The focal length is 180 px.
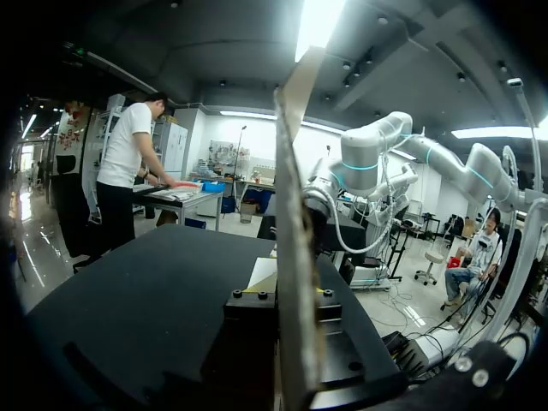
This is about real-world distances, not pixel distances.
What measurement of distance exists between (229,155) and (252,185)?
3.565ft

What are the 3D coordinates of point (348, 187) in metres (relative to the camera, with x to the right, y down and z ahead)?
(0.187, -0.070, 0.486)

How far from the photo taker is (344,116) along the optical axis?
3.915 metres

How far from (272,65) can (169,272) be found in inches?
149.16

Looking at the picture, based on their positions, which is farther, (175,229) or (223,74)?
(223,74)

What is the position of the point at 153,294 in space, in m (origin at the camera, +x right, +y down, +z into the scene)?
(-0.267, 0.172, 0.276)

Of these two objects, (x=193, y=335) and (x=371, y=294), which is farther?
(x=371, y=294)

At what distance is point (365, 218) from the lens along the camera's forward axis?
2.108 metres

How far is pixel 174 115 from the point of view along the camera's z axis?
348.5cm

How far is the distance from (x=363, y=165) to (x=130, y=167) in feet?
3.961

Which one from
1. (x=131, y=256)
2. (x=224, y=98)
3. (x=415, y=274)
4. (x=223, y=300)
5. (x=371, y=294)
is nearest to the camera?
(x=223, y=300)

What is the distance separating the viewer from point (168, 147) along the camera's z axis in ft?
9.762

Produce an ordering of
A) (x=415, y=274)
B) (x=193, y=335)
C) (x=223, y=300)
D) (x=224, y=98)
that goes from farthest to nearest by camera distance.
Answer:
1. (x=224, y=98)
2. (x=415, y=274)
3. (x=223, y=300)
4. (x=193, y=335)

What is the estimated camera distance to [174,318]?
0.239 metres

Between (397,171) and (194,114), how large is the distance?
5936mm

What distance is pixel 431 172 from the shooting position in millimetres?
3928

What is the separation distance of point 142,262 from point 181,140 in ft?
13.246

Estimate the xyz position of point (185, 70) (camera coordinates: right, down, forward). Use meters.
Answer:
(-2.156, -3.148, 2.645)

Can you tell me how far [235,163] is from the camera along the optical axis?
431.8 centimetres

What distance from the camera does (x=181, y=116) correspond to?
3533mm

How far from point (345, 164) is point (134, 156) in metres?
1.157

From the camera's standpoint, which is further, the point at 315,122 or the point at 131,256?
the point at 315,122

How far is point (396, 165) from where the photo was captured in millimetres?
4647
